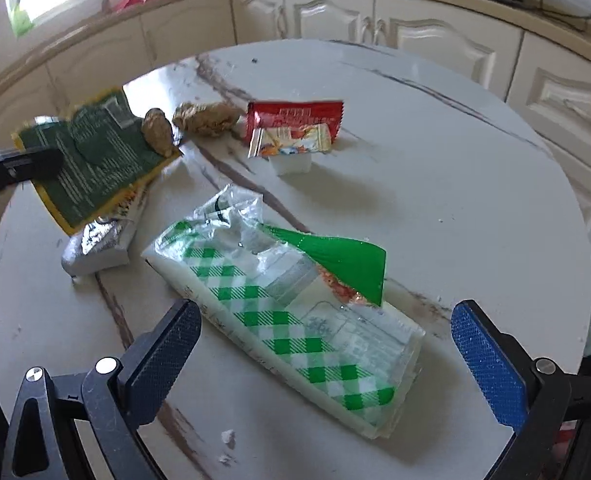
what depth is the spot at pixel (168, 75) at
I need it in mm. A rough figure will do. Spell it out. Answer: three hundred seventy-two millimetres
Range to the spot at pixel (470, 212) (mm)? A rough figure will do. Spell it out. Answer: one hundred seventy-three millimetres
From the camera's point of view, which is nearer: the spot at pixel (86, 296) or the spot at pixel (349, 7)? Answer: the spot at pixel (86, 296)
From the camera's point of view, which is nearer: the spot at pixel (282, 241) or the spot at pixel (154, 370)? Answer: the spot at pixel (154, 370)
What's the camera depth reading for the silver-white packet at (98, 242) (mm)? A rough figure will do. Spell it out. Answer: one hundred sixty-eight millimetres
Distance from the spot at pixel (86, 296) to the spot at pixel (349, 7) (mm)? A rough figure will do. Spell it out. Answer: nine hundred fifty-four millimetres
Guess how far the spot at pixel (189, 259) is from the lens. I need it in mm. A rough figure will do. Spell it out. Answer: one hundred forty-nine millimetres
